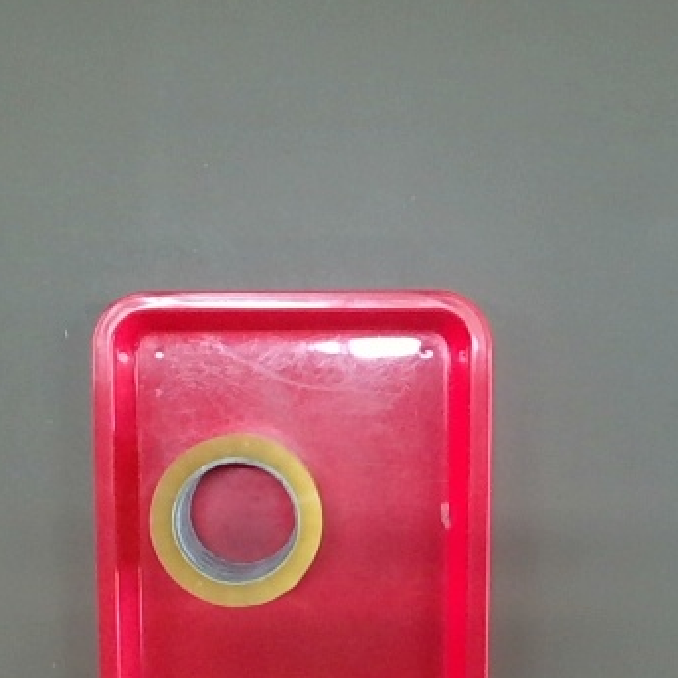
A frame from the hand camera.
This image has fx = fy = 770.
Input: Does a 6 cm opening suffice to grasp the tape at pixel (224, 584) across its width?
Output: no
